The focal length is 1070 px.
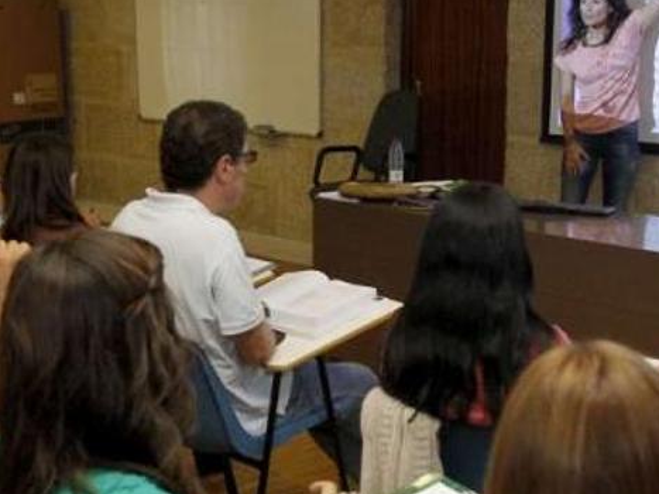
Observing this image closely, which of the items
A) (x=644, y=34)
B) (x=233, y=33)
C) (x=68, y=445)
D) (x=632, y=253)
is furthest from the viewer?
(x=233, y=33)

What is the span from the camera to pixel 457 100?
5686 millimetres

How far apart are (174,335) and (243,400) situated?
1282 mm

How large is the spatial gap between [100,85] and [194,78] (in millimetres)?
995

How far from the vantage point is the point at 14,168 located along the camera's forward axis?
2.75 m

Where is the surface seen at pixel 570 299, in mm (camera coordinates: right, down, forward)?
(715, 157, 3305)

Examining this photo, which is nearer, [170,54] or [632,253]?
[632,253]

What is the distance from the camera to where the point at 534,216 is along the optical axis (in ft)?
11.5

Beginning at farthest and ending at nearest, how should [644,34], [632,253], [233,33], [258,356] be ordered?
[233,33] → [644,34] → [632,253] → [258,356]

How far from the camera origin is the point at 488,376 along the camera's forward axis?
185cm

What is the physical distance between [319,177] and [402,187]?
2117mm

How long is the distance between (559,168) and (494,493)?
4335mm

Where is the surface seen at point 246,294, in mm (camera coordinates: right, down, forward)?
(-178, 101, 2295)

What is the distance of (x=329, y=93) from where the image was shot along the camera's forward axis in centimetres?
595

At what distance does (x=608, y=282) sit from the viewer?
3.19 meters

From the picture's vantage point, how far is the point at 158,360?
1.16 meters

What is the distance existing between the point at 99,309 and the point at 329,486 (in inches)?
19.7

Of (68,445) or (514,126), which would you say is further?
(514,126)

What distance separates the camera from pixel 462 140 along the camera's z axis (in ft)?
18.9

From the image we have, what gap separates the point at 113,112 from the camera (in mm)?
7269

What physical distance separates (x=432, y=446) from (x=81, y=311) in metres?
0.92

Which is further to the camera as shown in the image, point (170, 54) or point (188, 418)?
point (170, 54)

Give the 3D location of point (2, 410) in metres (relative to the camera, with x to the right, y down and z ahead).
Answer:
(-0.35, 0.18, 1.13)
